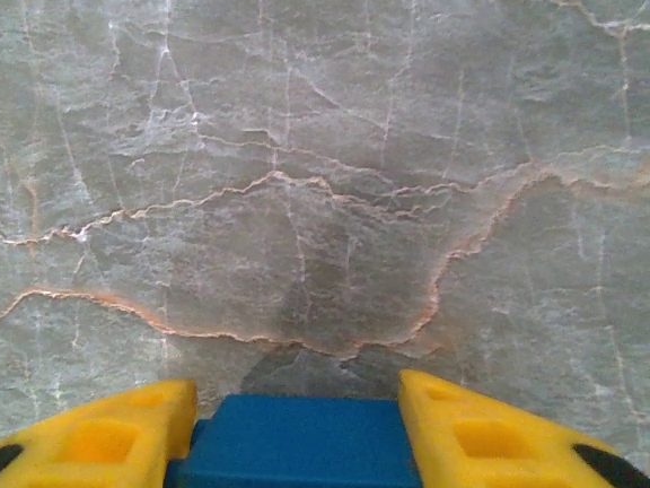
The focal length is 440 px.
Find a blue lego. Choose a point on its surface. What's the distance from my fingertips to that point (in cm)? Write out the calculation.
Where the fingertips would meet: at (295, 397), depth ≈ 9.3 cm
Blue lego: at (268, 450), depth ≈ 7.5 cm
Forward = object depth − fingertip depth = 7.5 − 9.3 = -1.8 cm
Right of the fingertips ≈ -0.5 cm
Down from the fingertips ≈ 0.2 cm
Total distance = √(forward² + right² + down²) = √((-1.8)² + (-0.5)² + 0.2²) = 1.9 cm
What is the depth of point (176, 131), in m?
0.10
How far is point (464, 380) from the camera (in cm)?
9.4
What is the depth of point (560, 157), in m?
0.09
